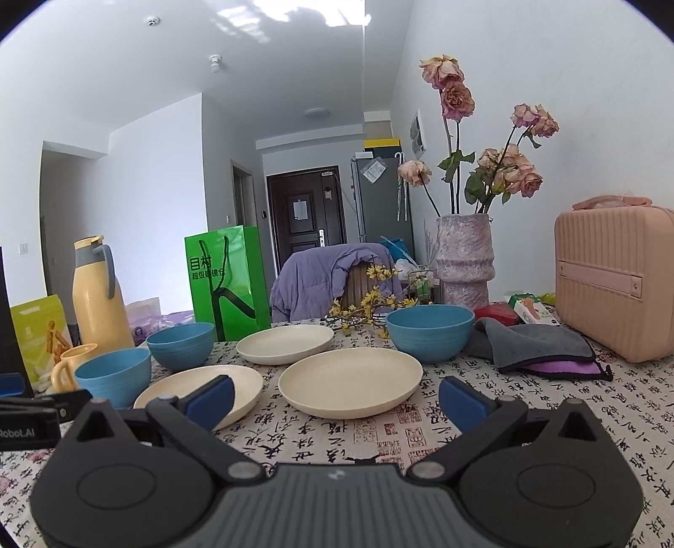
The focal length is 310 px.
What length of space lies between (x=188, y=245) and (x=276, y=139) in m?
4.46

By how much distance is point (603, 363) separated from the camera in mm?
353

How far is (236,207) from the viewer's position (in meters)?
3.71

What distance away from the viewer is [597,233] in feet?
1.24

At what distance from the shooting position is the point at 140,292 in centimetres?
293.1

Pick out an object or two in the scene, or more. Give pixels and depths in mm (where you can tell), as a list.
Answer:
- pink case (615, 278)
- grey cloth (535, 342): 380 mm
- yellow flower sprigs (362, 312): 714 mm

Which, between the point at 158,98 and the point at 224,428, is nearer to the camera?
the point at 224,428

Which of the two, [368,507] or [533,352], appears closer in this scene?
[368,507]

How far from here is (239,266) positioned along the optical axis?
27.64 inches

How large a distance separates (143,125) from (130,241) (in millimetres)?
1338

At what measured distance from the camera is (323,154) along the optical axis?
4693 mm

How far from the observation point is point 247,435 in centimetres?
33.9

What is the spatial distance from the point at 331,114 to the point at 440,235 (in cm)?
390.7

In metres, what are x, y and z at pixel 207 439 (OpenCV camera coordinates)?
(-0.031, 0.032, 0.064)

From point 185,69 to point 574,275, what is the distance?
3151 mm

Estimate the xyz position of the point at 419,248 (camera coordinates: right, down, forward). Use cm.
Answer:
(76.7, -53.3, 285.9)

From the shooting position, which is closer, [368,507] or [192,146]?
[368,507]

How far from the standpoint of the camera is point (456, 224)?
0.62 meters
